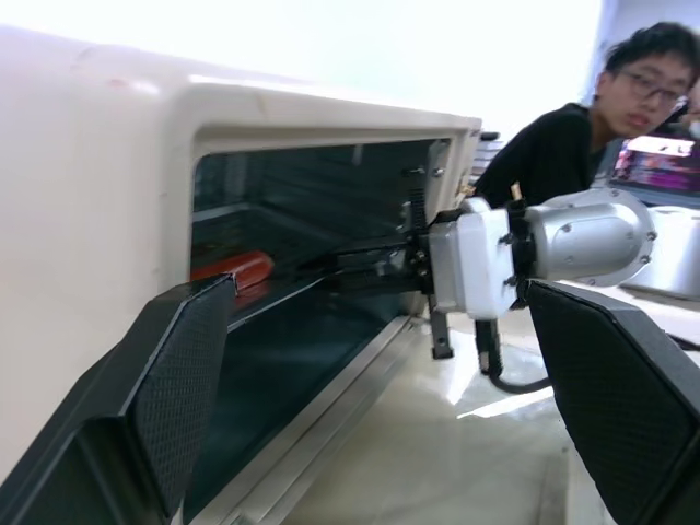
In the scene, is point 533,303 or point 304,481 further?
point 304,481

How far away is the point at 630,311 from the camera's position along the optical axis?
7.5cm

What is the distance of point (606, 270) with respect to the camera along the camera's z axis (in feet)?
0.801

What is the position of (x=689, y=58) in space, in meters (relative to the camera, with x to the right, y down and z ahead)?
(0.723, -0.438, 0.904)

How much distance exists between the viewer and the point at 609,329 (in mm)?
73

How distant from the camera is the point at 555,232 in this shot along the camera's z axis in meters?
0.235

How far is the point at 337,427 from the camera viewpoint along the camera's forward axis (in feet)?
0.949

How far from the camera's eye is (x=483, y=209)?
0.230 m

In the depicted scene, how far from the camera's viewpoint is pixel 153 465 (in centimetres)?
6.2

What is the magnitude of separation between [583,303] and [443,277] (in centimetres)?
15.1

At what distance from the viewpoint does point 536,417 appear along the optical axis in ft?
1.122

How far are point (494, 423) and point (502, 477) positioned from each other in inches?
2.03

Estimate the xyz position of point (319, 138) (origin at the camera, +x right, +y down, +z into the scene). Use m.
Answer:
(-0.012, -0.051, 0.174)

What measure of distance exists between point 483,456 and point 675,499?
0.859ft

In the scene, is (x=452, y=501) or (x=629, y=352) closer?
(x=629, y=352)

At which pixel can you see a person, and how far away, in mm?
(613, 108), 975 mm

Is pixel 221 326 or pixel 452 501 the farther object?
pixel 452 501

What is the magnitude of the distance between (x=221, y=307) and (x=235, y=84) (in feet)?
0.224
